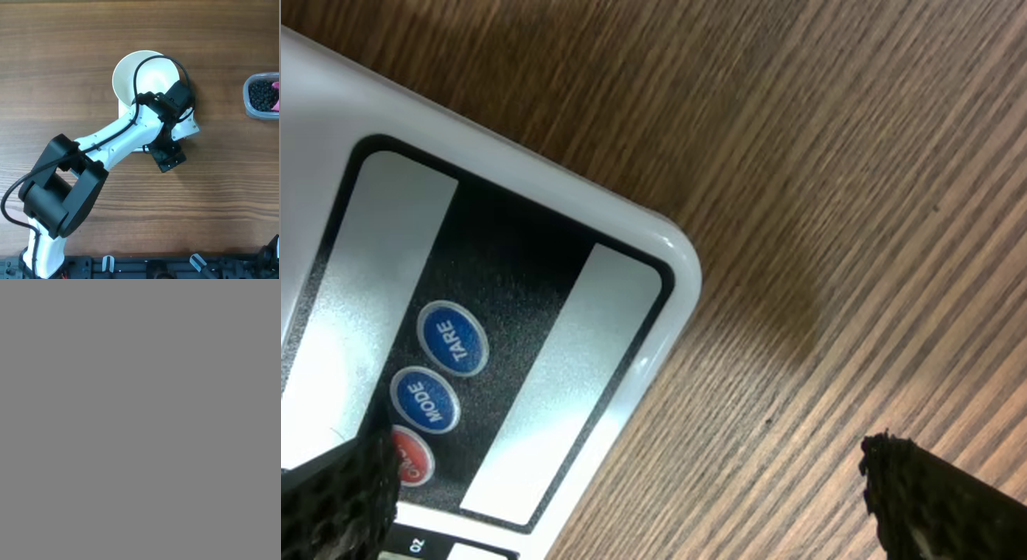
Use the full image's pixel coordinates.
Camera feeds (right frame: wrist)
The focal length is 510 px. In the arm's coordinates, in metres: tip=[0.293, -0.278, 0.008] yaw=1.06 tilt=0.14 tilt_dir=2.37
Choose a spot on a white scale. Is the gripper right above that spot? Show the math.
White scale: at (303, 234)
Spot straight below the gripper: (637, 398)
Error right in the picture: about -0.053 m
Error up in the picture: about 0.044 m
Picture right, in the arm's axes = (cos(yaw), sin(yaw)) = (cos(1.06), sin(1.06)) = (0.489, 0.872)
Picture up, in the arm's axes = (-sin(yaw), cos(yaw)) = (-0.872, 0.489)
Move = error right * picture right + error up * picture up = -0.053 * (0.489, 0.872) + 0.044 * (-0.872, 0.489) = (-0.064, -0.025) m
New position = tip + move = (0.293, -0.278) + (-0.064, -0.025) = (0.229, -0.303) m
Length of the move = sqrt((-0.064)^2 + (-0.025)^2) = 0.069 m
Lined up (within 0.02 m)? 0.069 >= 0.02, so no
